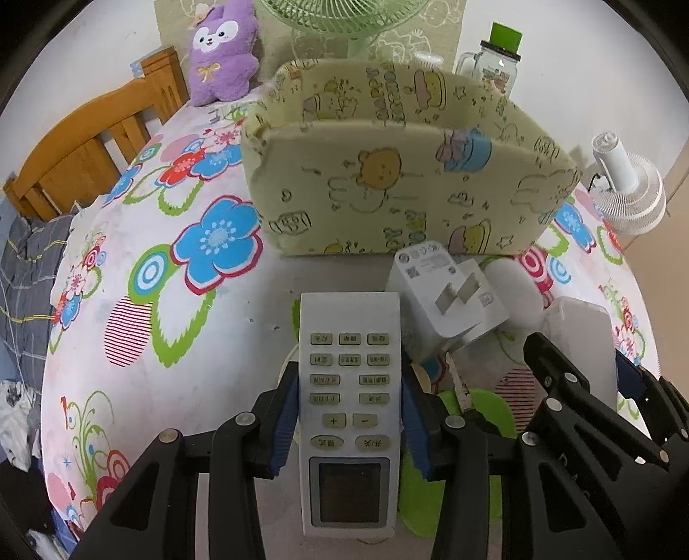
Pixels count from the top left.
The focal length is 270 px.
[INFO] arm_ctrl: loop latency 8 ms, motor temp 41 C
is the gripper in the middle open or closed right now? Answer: It's partly closed, with its jaws on either side of the white remote.
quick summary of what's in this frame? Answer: A gripper's dark jaws are around a white remote on a flower-patterned tabletop, with white plug adapters, a cartoon-print bin, fans and a purple plush toy nearby.
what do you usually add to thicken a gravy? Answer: Flour or cornstarch
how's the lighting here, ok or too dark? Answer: Fairly bright, ok
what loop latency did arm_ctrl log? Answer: 8 ms
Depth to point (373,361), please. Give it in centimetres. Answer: The distance from the camera to point (373,361) is 10.6 cm.
